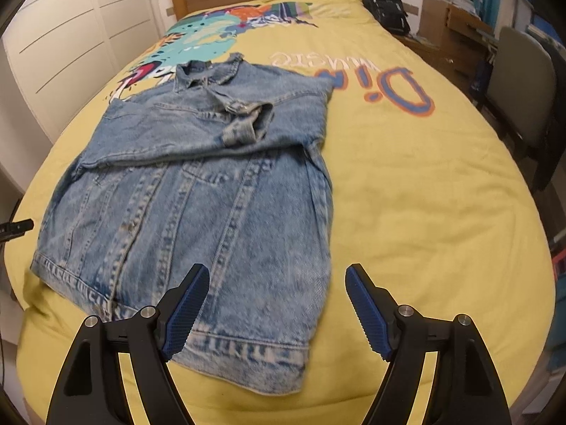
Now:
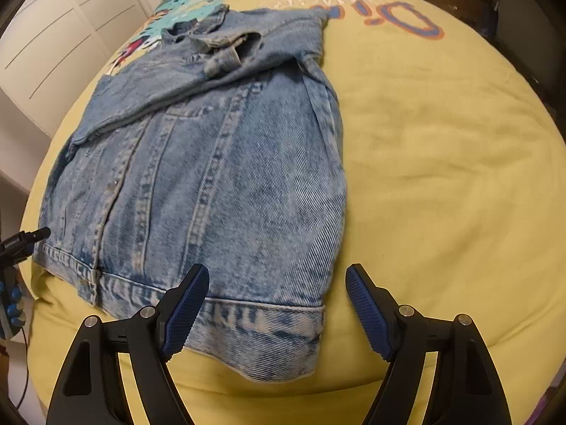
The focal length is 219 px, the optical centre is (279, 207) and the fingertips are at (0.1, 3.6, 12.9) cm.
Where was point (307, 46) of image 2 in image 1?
[313, 129]
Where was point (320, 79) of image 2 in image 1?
[320, 168]
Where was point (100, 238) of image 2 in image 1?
[118, 274]
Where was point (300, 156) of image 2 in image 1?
[299, 239]
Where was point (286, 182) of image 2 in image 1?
[287, 257]
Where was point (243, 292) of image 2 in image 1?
[253, 334]
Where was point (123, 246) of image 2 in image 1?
[142, 286]
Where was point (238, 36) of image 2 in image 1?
[254, 107]
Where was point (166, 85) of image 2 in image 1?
[182, 137]
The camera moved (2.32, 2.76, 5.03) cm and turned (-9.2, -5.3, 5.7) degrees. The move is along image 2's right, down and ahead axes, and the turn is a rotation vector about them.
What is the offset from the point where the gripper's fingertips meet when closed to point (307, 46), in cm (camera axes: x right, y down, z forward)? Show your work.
Match in image 1: (313, 129)
Lens distortion: too large to triangulate
Depth ≈ 18.5 cm
Right of the camera ≈ 3.0 cm
Down from the camera ≈ -17.0 cm
Offset = (right, down, depth) − fingertips = (3.0, -17.0, 18.5) − (0.1, 3.6, 12.9) = (2.9, -20.6, 5.6) cm
Between the fingers? no
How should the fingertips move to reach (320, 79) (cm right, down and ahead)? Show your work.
Match in image 1: (320, 168)
Lens distortion: too large to triangulate
Depth ≈ 16.5 cm
Right of the camera ≈ 3.6 cm
Down from the camera ≈ -11.1 cm
Offset = (right, down, depth) − fingertips = (3.6, -11.1, 16.5) − (0.1, 3.6, 12.9) = (3.5, -14.7, 3.6) cm
Between the fingers? no
